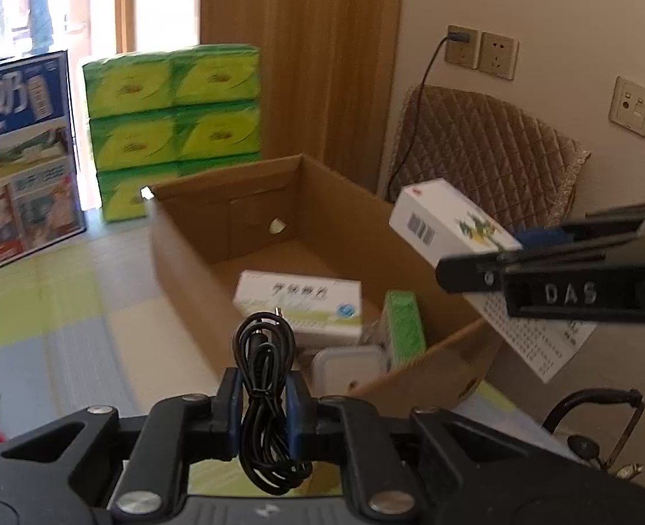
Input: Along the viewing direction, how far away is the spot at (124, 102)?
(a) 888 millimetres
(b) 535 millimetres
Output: b
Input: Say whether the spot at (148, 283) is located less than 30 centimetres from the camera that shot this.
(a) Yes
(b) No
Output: b
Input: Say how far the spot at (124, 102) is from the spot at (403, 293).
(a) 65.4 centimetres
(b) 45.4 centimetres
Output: b
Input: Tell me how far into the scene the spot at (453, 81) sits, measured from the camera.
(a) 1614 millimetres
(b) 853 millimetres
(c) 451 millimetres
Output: b
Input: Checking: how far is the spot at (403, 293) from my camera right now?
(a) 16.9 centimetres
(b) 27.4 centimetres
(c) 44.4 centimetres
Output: c
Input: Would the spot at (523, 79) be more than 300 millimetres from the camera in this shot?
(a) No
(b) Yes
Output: b
